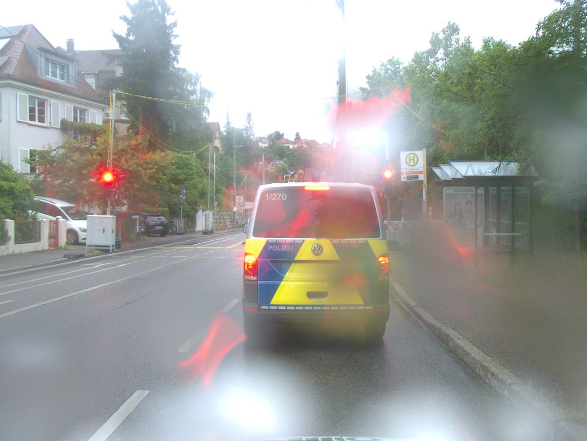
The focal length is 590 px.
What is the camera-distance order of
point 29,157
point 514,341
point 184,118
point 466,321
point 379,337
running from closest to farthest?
point 514,341 → point 379,337 → point 466,321 → point 29,157 → point 184,118

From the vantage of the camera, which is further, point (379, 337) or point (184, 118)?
point (184, 118)

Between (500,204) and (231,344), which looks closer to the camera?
(231,344)

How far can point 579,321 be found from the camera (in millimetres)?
8249

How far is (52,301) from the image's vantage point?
34.0 ft

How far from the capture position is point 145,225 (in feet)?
116

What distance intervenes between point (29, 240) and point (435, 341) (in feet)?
58.7

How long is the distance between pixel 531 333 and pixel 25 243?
18.6 m

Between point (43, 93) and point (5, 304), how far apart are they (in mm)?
29052

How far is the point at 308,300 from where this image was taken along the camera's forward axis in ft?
22.8

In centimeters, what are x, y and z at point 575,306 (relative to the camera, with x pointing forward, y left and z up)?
(950, -455, -132)

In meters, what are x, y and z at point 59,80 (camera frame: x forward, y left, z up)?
(38.21, 15.03, 8.53)

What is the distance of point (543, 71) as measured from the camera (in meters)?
12.4

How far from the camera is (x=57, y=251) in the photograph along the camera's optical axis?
864 inches

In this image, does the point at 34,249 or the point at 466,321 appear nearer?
the point at 466,321

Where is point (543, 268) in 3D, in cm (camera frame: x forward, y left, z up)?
(1238, -526, -95)

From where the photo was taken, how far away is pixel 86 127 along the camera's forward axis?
38.3 m

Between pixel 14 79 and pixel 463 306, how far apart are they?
3133 cm

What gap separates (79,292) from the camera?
11755 mm

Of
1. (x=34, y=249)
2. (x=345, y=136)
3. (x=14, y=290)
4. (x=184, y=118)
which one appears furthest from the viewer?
(x=345, y=136)

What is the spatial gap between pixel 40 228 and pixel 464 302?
17.2 metres

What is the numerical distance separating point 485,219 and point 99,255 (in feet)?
44.0

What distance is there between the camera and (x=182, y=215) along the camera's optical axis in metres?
40.5
